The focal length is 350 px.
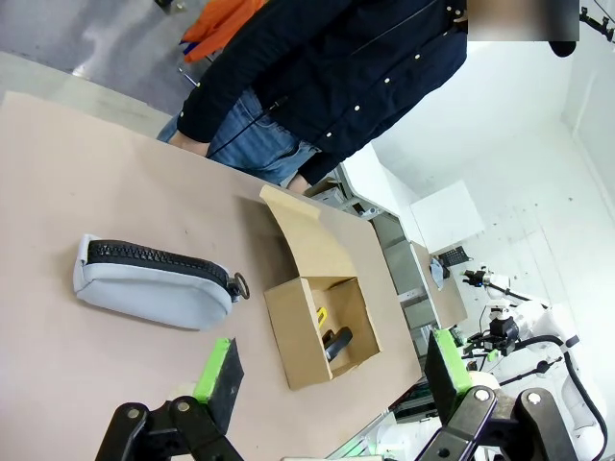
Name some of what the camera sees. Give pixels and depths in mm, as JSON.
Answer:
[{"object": "box", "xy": [289, 331], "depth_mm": 586}, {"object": "pouch", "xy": [153, 287], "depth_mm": 370}]

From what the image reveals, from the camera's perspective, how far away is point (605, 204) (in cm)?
248.2

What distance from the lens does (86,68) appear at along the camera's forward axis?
142.9cm

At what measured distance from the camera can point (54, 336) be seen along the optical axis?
0.963 ft

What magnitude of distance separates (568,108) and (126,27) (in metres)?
3.777

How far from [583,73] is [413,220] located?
1.999m

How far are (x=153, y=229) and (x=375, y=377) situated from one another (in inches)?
25.49

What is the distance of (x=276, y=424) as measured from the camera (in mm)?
506

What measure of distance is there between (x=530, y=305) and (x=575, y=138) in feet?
9.643

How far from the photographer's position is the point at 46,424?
240 millimetres

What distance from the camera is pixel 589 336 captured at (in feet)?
7.855

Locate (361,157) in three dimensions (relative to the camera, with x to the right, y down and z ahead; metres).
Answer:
(0.247, -0.357, 1.565)

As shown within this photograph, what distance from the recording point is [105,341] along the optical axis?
13.60 inches

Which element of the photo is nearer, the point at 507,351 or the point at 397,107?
the point at 397,107

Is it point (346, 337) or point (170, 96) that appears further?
point (170, 96)

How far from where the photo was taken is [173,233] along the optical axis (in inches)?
19.89

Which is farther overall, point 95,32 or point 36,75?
point 95,32

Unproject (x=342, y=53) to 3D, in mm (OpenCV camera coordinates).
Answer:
(64, -337, 582)
